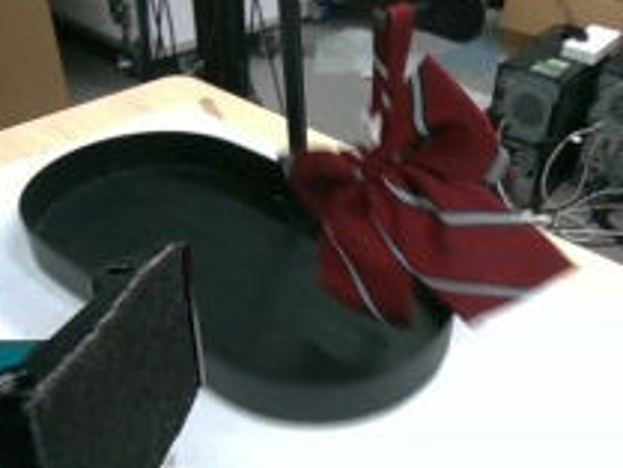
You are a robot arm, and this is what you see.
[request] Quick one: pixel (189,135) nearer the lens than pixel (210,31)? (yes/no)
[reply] yes
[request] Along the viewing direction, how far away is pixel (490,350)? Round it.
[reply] 35 centimeters
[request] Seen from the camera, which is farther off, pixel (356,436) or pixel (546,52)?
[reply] pixel (546,52)
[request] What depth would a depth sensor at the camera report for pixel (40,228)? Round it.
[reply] 45 centimeters
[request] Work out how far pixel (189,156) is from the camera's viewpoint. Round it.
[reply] 51 centimeters
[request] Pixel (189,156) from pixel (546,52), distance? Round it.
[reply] 133 centimeters
